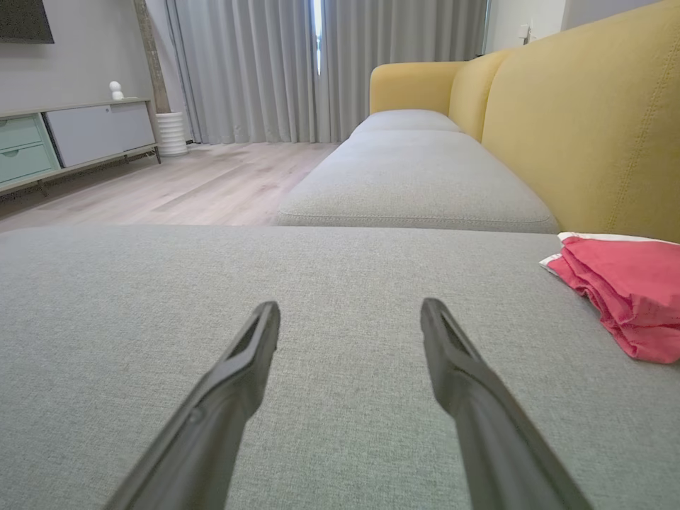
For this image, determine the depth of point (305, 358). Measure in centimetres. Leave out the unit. 24
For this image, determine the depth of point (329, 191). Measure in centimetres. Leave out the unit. 72
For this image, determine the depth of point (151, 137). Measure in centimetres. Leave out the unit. 289
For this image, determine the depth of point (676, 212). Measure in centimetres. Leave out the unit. 51
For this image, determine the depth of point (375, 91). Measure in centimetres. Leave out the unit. 273
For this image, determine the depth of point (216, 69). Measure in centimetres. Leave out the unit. 368
